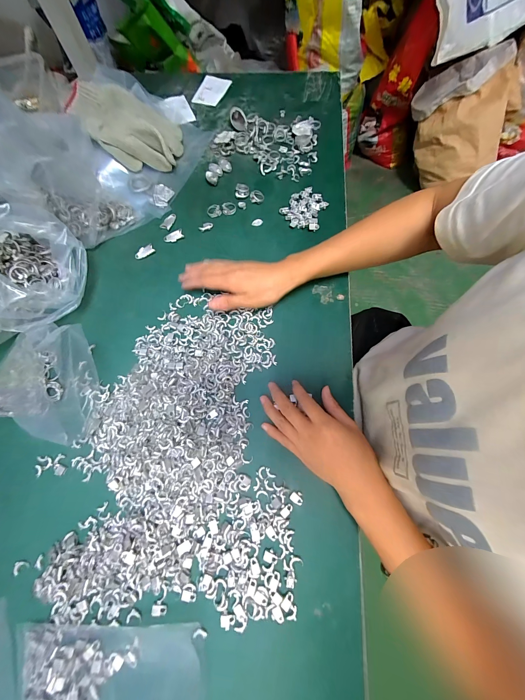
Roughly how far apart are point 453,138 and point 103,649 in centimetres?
168.8

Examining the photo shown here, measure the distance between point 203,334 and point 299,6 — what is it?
148.4cm

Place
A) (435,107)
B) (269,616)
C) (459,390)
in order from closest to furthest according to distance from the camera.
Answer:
(459,390) < (269,616) < (435,107)

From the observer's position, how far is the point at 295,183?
0.432m

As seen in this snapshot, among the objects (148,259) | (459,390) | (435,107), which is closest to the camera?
(459,390)

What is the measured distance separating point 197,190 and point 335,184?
227mm

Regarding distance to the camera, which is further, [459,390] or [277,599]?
[277,599]

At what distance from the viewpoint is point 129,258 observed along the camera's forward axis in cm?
40.3

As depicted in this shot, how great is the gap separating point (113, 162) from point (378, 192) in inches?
56.64

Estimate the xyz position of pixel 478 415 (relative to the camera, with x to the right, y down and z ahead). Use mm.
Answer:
(147, 45, 178)

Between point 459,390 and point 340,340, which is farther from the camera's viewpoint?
point 340,340

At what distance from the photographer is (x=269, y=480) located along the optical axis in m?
0.312

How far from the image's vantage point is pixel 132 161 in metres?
0.432

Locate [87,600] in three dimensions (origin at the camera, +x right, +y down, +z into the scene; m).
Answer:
(-0.187, 0.268, 0.280)

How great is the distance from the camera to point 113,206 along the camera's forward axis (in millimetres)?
411

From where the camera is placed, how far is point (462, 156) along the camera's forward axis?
1.106m

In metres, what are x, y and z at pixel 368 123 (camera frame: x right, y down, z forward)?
(0.512, -1.092, 1.264)

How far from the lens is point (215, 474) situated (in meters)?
0.308

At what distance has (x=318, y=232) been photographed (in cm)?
40.3

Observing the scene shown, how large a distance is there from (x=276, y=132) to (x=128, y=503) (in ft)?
1.992

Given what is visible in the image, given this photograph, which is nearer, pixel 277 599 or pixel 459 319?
pixel 459 319

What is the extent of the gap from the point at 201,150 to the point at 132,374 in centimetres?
40.8

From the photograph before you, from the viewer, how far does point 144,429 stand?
0.321 meters
